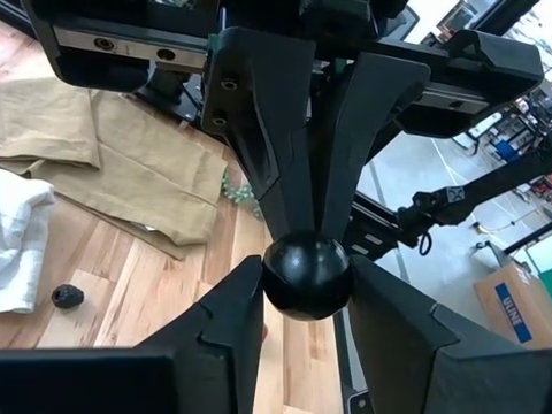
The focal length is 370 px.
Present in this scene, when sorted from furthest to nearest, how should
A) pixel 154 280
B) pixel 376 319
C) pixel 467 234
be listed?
1. pixel 467 234
2. pixel 154 280
3. pixel 376 319

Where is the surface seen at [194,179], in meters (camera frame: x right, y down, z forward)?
(-0.127, -0.042, 0.586)

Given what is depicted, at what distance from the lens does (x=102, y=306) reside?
384 millimetres

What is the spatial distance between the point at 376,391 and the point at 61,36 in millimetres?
140

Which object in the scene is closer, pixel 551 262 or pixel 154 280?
pixel 154 280

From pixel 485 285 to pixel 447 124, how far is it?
3871 millimetres

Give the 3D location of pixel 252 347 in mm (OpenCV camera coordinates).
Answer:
(-5, 30, 80)

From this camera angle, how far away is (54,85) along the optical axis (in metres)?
0.53

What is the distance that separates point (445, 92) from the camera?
0.14 metres

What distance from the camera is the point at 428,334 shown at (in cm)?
6.2

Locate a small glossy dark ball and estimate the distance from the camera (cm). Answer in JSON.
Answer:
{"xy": [306, 274], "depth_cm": 9.6}

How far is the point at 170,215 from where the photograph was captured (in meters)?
0.51

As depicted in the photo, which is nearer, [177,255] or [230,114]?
[230,114]

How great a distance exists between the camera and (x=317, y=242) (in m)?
0.10

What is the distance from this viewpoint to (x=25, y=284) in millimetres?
341

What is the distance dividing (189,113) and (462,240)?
410.6 centimetres

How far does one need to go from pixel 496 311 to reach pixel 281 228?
3789 mm

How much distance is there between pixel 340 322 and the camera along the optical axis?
0.58 m
